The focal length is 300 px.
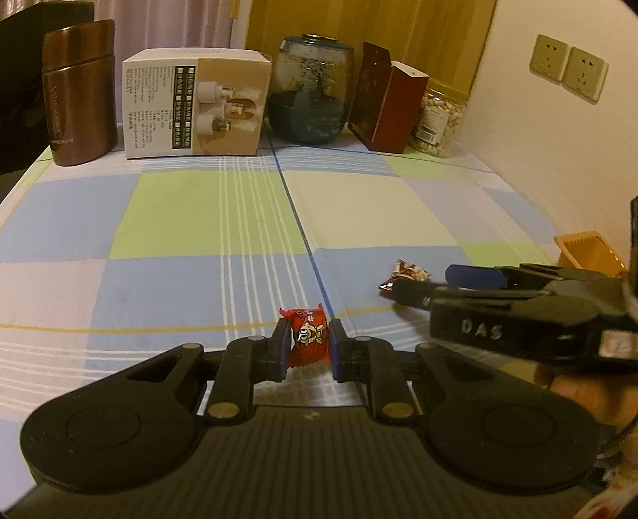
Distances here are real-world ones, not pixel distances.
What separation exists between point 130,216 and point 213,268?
0.111 m

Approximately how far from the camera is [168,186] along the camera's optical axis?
0.966ft

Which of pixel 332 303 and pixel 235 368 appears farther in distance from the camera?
pixel 332 303

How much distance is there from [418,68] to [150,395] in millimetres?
642

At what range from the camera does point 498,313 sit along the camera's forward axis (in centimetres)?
10.9

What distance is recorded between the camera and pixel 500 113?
0.487m

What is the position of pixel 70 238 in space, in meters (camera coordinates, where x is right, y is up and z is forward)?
(-0.224, 0.013, 0.211)

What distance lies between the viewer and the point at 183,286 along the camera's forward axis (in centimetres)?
20.6

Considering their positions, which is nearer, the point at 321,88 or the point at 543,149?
the point at 321,88

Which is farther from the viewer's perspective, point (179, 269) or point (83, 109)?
point (83, 109)

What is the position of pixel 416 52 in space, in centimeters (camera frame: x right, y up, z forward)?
(20.7, 39.2, 46.3)

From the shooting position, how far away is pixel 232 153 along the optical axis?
364 mm

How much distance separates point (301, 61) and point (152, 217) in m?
0.274

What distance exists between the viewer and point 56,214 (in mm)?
228

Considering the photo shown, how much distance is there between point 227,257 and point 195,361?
0.522 feet

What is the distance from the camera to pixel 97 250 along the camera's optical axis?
0.688 feet

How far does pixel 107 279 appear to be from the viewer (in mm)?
192

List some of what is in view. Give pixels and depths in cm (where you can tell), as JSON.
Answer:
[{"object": "open red box", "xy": [388, 104], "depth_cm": 39.8}, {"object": "dark glass jar", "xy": [309, 90]}, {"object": "small red candy packet", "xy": [309, 339], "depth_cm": 14.4}, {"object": "yellow-orange container", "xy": [586, 255]}, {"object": "white carton", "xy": [195, 104], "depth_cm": 30.5}, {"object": "wall", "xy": [558, 159], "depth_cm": 37.7}]
